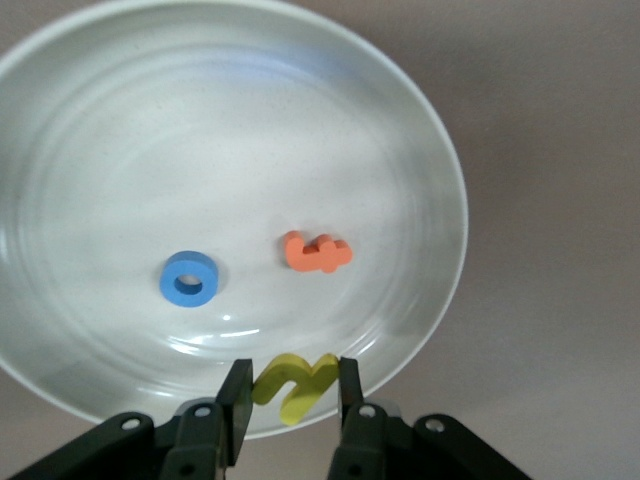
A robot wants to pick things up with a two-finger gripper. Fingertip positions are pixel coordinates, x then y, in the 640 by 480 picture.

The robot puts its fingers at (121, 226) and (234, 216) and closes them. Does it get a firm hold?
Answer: No

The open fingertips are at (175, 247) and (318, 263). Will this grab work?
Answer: No

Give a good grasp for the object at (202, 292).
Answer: [[130, 287], [245, 274]]

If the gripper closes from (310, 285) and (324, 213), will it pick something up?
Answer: Yes

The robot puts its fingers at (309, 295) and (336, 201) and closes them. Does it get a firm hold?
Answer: Yes

